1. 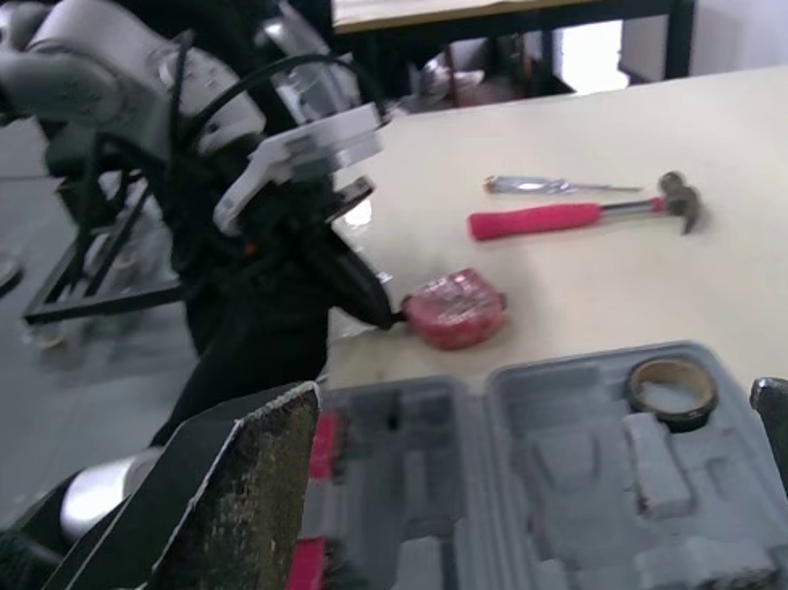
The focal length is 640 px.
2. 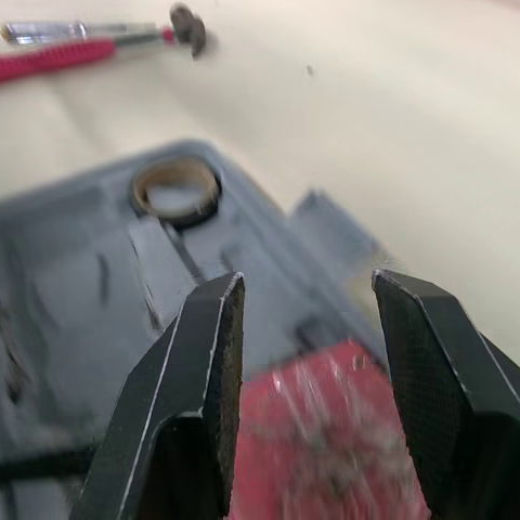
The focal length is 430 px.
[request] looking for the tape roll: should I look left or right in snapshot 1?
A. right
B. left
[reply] A. right
